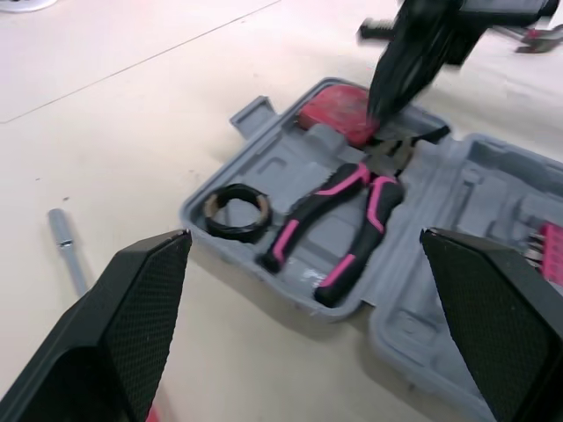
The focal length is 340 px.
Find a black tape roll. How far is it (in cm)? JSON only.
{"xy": [249, 233], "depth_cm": 20.5}
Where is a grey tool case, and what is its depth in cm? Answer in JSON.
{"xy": [484, 186], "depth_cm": 23.5}
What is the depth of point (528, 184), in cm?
24.8
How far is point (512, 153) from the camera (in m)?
0.254
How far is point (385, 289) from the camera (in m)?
0.182
